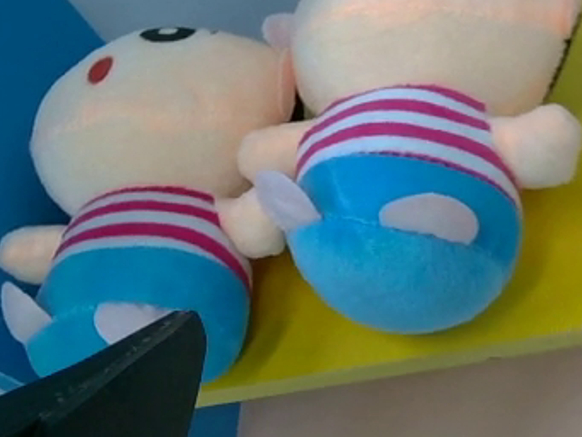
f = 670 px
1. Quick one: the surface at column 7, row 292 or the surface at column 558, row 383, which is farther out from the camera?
the surface at column 558, row 383
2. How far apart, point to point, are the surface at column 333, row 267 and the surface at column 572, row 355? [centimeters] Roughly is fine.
20 cm
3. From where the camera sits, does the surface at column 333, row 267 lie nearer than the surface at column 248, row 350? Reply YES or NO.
YES
